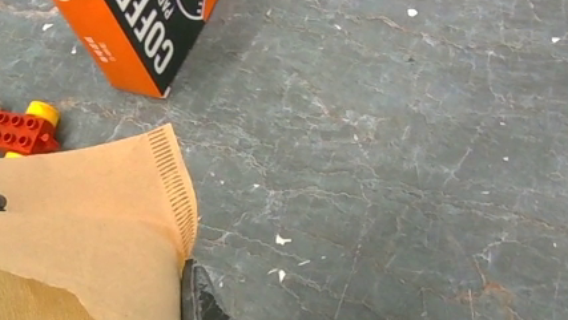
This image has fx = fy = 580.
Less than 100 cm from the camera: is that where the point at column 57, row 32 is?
Yes.

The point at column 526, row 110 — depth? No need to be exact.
42 cm.

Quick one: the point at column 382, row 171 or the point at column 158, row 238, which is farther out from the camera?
The point at column 382, row 171.

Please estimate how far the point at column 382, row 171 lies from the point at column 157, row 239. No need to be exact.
28 cm.

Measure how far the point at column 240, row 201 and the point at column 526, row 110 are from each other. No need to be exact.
20 cm.

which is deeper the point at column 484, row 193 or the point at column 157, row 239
The point at column 484, row 193.

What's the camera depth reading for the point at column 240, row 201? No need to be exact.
42 cm.

